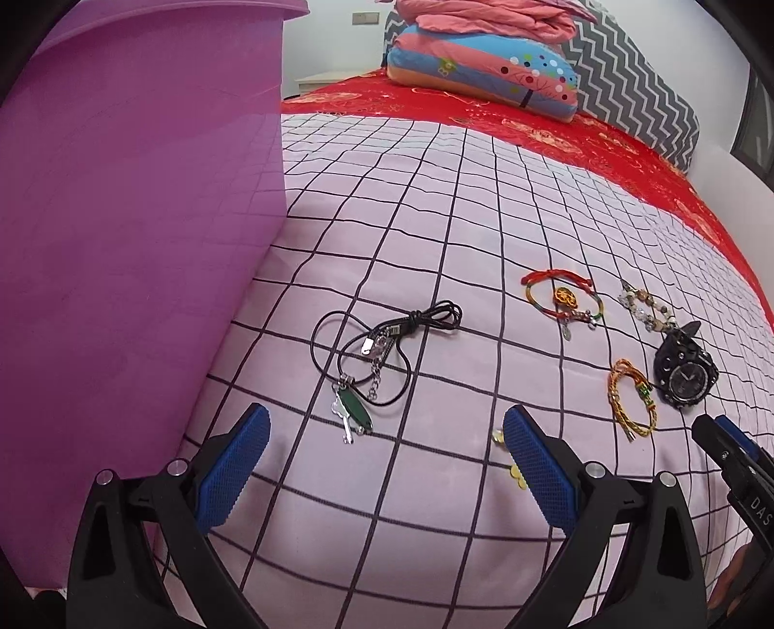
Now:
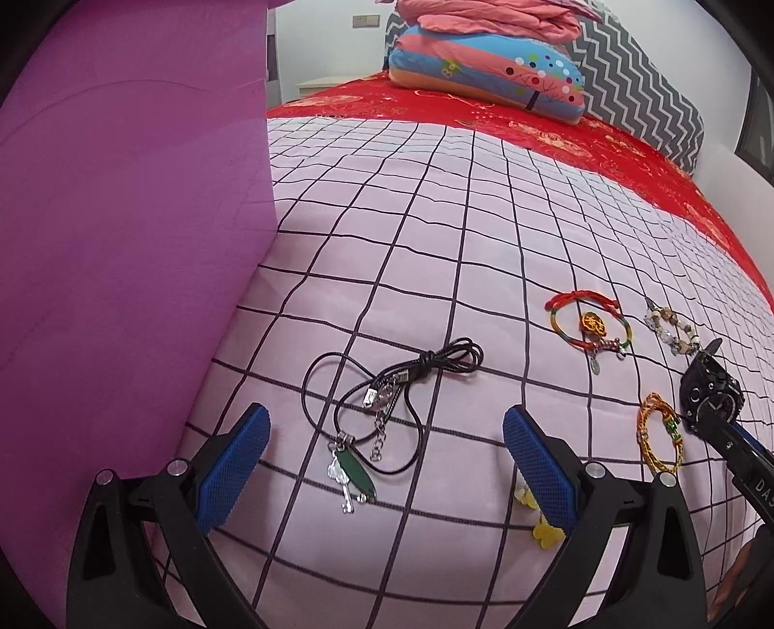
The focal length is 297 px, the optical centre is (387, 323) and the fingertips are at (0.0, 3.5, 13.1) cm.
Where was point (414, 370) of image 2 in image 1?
[404, 325]
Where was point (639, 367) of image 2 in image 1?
[610, 338]
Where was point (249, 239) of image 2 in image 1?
[261, 222]
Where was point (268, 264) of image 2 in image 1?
[278, 244]
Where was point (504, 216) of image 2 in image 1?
[489, 205]
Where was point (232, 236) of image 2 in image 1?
[245, 219]
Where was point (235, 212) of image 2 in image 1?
[248, 199]
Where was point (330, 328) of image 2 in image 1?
[334, 293]
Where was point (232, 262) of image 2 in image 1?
[246, 241]
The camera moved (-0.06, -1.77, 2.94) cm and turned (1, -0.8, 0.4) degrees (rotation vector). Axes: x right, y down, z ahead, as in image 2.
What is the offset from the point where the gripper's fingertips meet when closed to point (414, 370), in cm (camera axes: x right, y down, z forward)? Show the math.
Match in image 1: (404, 325)
Lens distortion: small
Without the rotation = (404, 325) rotated by (-1, 0.8, -0.4) degrees = (408, 330)
Parallax in y = 330 - 370 = -40 px
Pixels from centre = 330 - 323 = 7 px
Depth = (focal length * move down - pixels from centre * move ahead) / parallax = (297 * (-1.77) - 7 * 2.94) / (-40) = (-525.69 - 20.58) / (-40) = -546.27 / (-40) = 13.7 cm
Right of the camera = (x - centre x) * depth / focal length = (414 - 387) * 13.7 / 297 = 1.2 cm
Down from the camera = (y - centre y) * depth / focal length = (370 - 323) * 13.7 / 297 = 2.2 cm
Offset = (right, down, depth) - fingertips = (1.2, 2.2, 13.7) - (0.0, 3.5, 13.1) = (1.2, -1.3, 0.6) cm
Would closing now pinch that exact spot? maybe
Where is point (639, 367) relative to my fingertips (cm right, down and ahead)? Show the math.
Match in image 1: (610, 338)
Lens distortion: too large to triangulate
Depth by eye: about 15.0 cm
Right of the camera: about 17.5 cm
Down from the camera: about 3.1 cm
Offset = (right, down, depth) - fingertips = (17.5, 3.1, 15.0) - (0.0, 3.5, 13.1) = (17.5, -0.4, 1.9) cm
Would closing now pinch that exact spot? no
